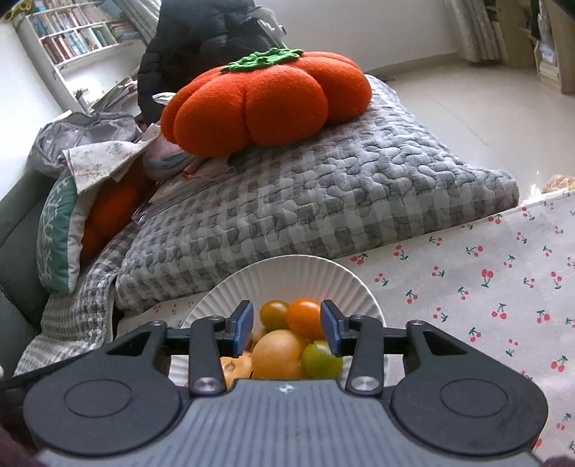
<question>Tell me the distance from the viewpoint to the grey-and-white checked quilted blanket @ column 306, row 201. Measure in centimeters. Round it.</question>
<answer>The camera is 28 centimeters from the grey-and-white checked quilted blanket @ column 306, row 201.</answer>
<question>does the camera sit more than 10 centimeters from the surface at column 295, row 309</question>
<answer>yes</answer>
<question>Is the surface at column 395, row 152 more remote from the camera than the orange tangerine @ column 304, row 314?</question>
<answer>yes</answer>
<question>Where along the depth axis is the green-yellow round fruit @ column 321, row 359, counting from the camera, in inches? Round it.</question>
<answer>It's roughly 7 inches from the lens.</answer>
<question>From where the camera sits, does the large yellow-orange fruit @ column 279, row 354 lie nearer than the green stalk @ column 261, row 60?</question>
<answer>yes</answer>
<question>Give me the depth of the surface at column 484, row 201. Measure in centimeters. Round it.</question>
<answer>It's 22 centimeters away.</answer>
